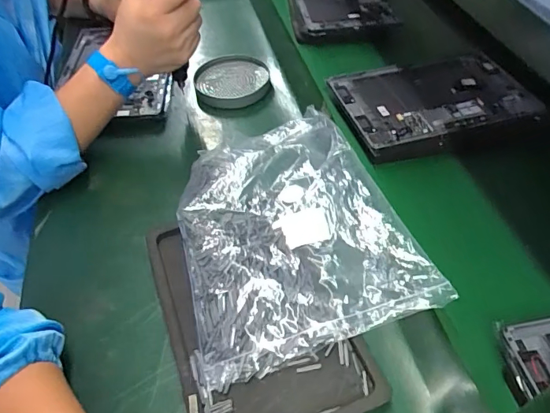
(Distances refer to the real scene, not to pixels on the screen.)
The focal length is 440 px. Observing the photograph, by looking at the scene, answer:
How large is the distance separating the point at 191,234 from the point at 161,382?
0.468 feet

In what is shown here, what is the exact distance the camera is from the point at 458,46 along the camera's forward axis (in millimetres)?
676

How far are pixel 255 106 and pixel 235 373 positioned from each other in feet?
1.282

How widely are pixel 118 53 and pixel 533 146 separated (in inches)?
20.83

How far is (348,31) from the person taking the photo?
0.769 meters

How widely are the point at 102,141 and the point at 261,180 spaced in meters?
0.254

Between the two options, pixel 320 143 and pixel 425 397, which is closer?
pixel 425 397

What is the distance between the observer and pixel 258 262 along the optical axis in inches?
16.84

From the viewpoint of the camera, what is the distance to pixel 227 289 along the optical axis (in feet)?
1.344

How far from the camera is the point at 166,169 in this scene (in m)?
0.572

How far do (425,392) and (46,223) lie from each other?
43.1 centimetres

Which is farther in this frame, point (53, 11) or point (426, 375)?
point (53, 11)

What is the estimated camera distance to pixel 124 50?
519 mm

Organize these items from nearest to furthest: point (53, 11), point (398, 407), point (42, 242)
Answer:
point (398, 407) < point (42, 242) < point (53, 11)

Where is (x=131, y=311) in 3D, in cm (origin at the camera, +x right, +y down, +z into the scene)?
(-14.0, 10.3, 43.2)

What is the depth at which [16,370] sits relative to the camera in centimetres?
32.2

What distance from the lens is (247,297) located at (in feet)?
1.313

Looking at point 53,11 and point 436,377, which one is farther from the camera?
point 53,11

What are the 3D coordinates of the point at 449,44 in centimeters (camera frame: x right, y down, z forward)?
(27.0, -25.0, 68.3)

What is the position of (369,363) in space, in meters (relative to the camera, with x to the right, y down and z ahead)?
(0.080, 0.133, 0.372)

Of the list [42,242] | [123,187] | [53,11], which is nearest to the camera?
[42,242]

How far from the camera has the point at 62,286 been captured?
45.5 centimetres

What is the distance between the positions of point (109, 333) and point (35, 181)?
0.212m
